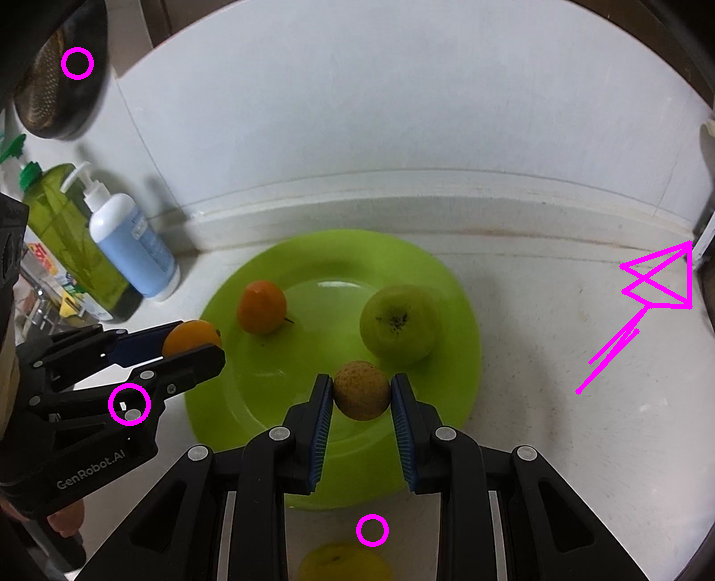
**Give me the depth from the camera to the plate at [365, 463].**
about 14.0 cm

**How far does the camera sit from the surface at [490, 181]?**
about 21.2 cm

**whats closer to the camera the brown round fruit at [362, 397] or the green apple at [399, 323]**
the brown round fruit

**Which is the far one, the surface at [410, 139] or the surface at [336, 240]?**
the surface at [336, 240]

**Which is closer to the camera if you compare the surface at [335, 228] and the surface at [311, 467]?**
the surface at [311, 467]

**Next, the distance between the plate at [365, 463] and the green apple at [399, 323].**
about 8.4 cm

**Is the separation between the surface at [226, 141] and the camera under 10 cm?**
no

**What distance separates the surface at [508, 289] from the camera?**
about 20.9 cm

